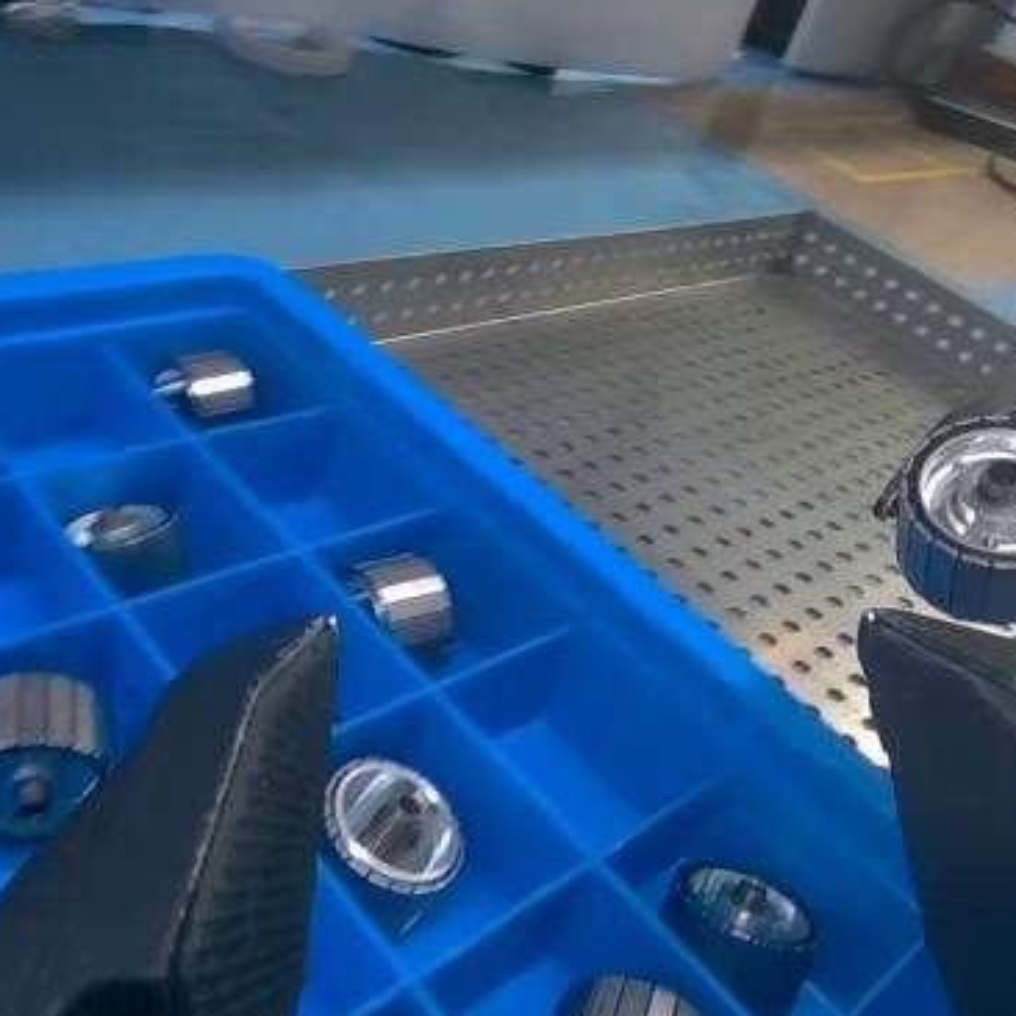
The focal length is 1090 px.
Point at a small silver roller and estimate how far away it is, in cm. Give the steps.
Pixel: (212, 387)
Edge pixels: (157, 394), (253, 378)
Span in the image = √((253 − 157)² + (394 − 378)²) = 97 px
True span ≈ 3.1 cm
Depth = focal length × true span / span in the image = 1090 × 3.1 / 97 = 34.8 cm
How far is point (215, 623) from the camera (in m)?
0.285
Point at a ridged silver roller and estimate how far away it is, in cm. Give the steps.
Pixel: (40, 728)
Edge pixels: (19, 839), (55, 677)
Span in the image = √((55 − 19)² + (839 − 677)²) = 166 px
True span ≈ 3.6 cm
Depth = focal length × true span / span in the image = 1090 × 3.6 / 166 = 23.6 cm
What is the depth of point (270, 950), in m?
0.077
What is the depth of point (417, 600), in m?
0.291
